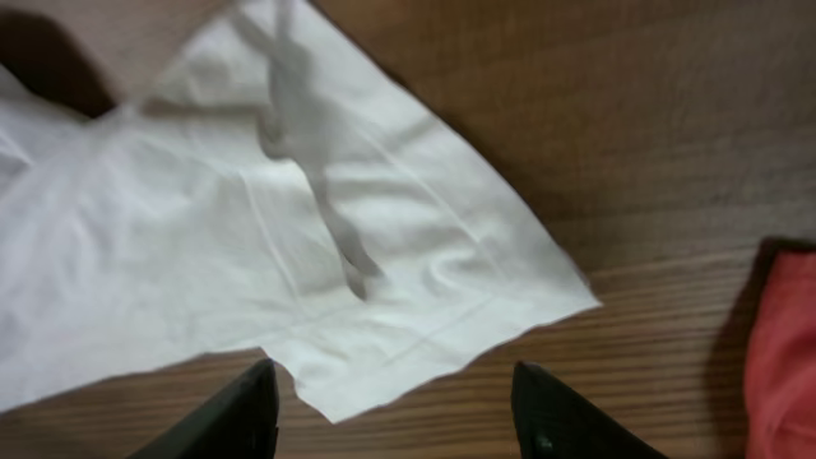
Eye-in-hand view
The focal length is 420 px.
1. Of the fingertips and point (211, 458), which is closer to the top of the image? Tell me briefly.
The fingertips are closer to the top edge than point (211, 458).
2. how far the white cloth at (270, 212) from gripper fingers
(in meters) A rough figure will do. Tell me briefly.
approx 0.12 m
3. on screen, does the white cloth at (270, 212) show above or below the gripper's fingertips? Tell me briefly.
The white cloth at (270, 212) appears above the gripper's fingertips in the image.
